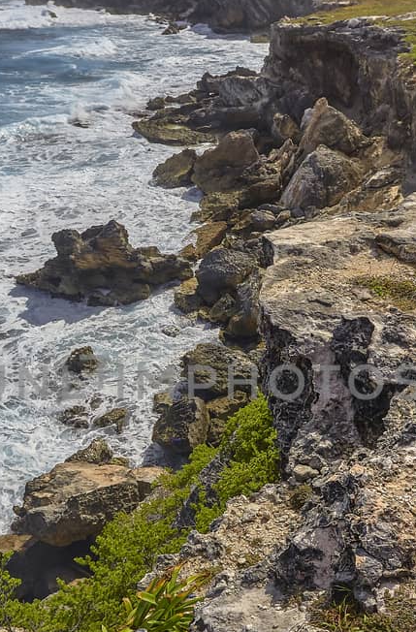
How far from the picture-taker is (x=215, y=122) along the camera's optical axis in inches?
1683

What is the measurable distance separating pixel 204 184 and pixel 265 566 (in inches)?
1092

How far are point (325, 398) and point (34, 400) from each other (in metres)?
11.8

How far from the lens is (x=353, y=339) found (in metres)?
9.79

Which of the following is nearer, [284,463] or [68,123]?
[284,463]

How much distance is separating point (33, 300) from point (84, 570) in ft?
42.2

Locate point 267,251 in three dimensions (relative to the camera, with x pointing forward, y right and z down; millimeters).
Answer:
(20797, 1714, -1816)

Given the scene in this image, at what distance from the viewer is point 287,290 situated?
441 inches

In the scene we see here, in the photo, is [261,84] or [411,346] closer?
[411,346]

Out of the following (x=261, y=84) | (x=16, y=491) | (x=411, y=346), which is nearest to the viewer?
(x=411, y=346)

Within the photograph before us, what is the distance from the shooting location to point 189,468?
12494mm

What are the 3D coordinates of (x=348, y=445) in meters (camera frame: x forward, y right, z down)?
(9.42, 1.89, 1.76)

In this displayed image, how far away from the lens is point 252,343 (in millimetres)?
20550

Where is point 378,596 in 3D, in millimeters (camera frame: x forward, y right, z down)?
(6315, 1572, 2593)

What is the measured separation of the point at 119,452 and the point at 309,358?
343 inches

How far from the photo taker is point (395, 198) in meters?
21.4

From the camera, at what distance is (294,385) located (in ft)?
33.6

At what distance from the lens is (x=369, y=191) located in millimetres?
23411

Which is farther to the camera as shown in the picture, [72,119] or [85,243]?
[72,119]

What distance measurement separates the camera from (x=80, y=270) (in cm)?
2471

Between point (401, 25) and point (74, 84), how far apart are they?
1205 inches

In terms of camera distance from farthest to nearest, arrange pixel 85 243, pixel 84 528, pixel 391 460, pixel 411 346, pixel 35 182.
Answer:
pixel 35 182 → pixel 85 243 → pixel 84 528 → pixel 411 346 → pixel 391 460

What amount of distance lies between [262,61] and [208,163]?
33.4 m
